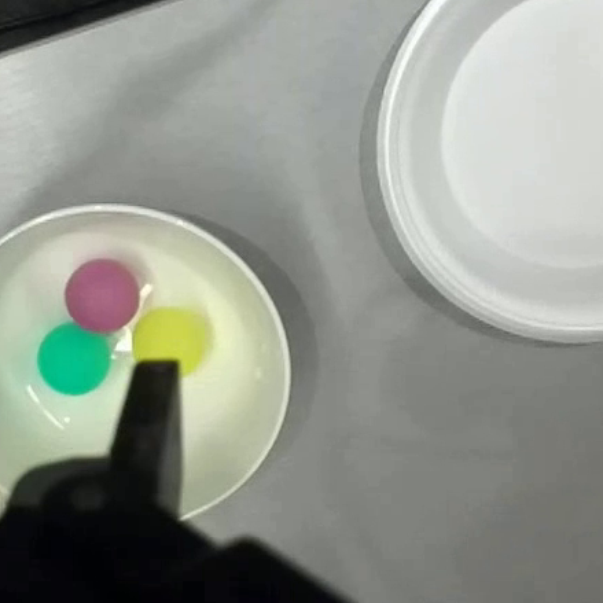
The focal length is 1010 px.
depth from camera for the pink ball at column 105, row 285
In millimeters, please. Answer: 522 mm
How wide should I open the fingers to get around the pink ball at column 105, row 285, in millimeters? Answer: 37 mm
